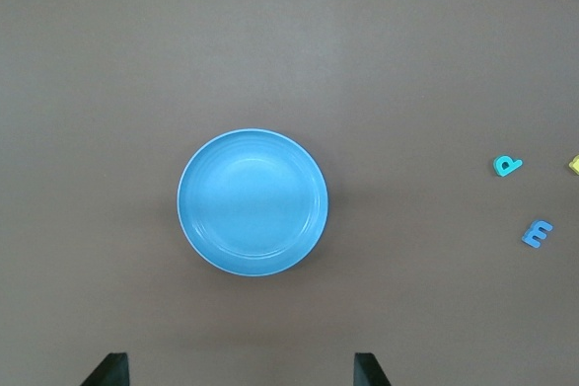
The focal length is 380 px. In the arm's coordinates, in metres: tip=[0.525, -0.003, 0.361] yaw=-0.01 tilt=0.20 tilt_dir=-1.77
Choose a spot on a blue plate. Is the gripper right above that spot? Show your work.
Blue plate: pixel (251, 190)
Going straight down, the gripper lands at: (268, 188)
Offset right in the image: about -0.023 m
Offset up in the image: about -0.002 m
Image right, in the arm's axes = (cos(yaw), sin(yaw)) = (cos(-0.01), sin(-0.01)) = (1.000, -0.010)
Image up, in the arm's axes = (-sin(yaw), cos(yaw)) = (0.010, 1.000)
Move = offset right * image right + offset up * image up = -0.023 * (1.000, -0.010) + (-0.002) * (0.010, 1.000) = (-0.023, -0.002) m
Goal = tip + move = (0.525, -0.003) + (-0.023, -0.002) = (0.502, -0.005) m
Distance to move = sqrt((-0.023)^2 + (-0.002)^2) = 0.023 m
Lined up (within 0.02 m)? 0.023 >= 0.02, so no
